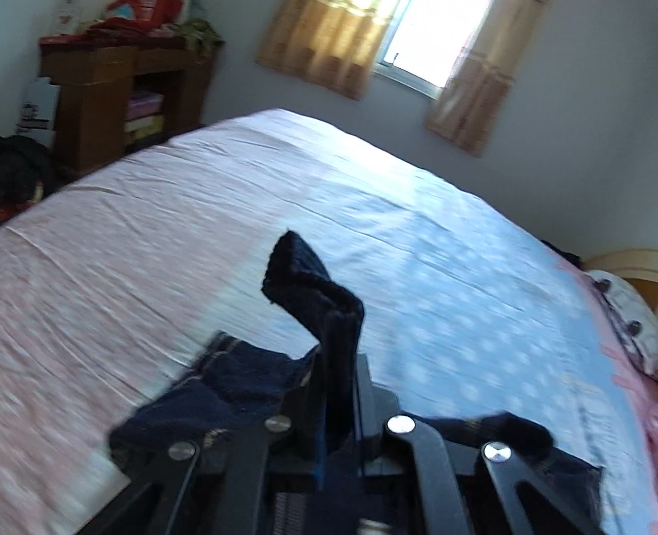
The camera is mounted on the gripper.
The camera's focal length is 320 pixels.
Q1. Identify the one closer to the camera: the wooden desk near (108, 98) or the bed near (93, 293).
A1. The bed.

Q2. What's the distance to the dark navy knitted sleeve near (318, 299) from the camera position?
A2. The depth is 0.098 m.

Q3. what depth is the sweater near (226, 391) at
A3. Approximately 0.252 m.

Q4. Guess how far the point at (366, 474) is from the lens.
A4. About 0.063 m from the camera.

Q5. Work out which of the point at (465, 106) and the point at (74, 319) is closer to the camera.
A5. Looks like the point at (74, 319).

Q6. Estimate depth: the point at (255, 319).
A6. The point at (255, 319) sits about 0.343 m away.

Q7. I need to know which of the point at (539, 317) and the point at (256, 217) is farther from the camera.
A7. The point at (539, 317), it's more distant.

